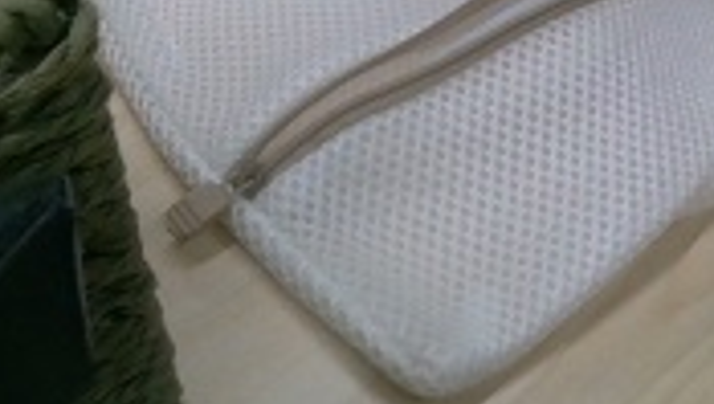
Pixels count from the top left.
depth of pixel (x=389, y=385) = 208 millimetres
camera-to-pixel (x=153, y=328) distance = 165 millimetres
pixel (x=609, y=397) depth = 210 millimetres
